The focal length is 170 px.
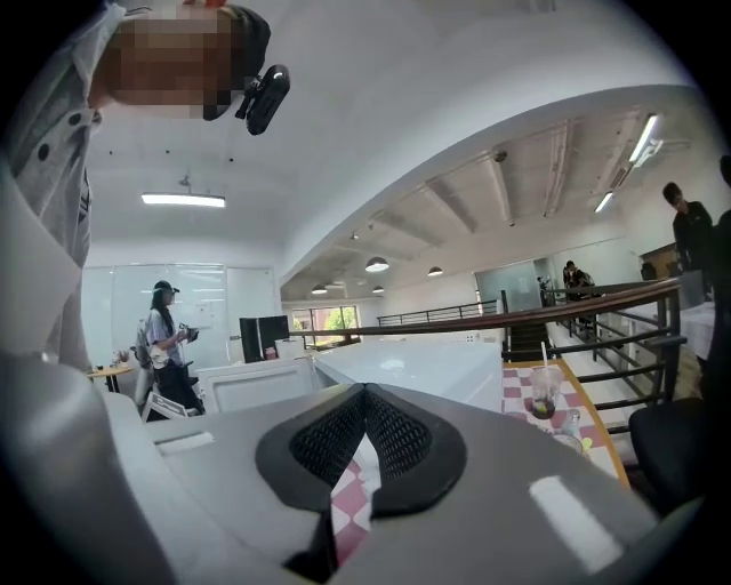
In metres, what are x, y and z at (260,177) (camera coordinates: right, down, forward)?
(-1.803, -2.039, 2.367)

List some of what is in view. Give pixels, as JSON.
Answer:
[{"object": "clear cup", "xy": [541, 392]}]

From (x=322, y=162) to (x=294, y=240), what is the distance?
1.370m

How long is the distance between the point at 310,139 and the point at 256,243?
2203mm

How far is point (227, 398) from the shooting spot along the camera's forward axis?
1.275 feet

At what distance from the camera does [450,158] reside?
968 mm

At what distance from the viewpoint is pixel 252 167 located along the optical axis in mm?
2126

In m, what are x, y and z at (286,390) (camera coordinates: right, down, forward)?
(-0.246, 0.292, 0.468)

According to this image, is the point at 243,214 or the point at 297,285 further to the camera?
the point at 297,285

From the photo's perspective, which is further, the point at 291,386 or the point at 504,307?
the point at 504,307

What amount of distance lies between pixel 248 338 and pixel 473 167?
462.2 cm

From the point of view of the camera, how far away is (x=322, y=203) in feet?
6.748

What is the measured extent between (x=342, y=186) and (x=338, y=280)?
4.329 m

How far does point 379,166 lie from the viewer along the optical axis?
4.351 feet

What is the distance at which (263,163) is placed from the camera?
2.137 metres

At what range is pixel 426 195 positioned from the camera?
138.56 inches

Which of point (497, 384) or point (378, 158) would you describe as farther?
point (378, 158)

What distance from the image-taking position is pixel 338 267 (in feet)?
19.912
